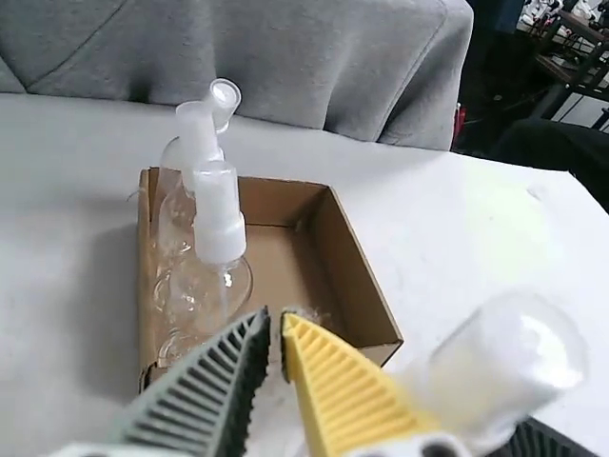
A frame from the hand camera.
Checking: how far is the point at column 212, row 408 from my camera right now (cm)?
8.7 cm
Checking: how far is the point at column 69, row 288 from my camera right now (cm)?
27.9 cm
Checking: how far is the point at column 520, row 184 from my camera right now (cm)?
60.8 cm
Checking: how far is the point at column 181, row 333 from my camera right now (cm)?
25.8 cm
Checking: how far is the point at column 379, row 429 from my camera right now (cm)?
8.4 cm
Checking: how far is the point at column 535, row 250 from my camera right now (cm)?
49.6 cm
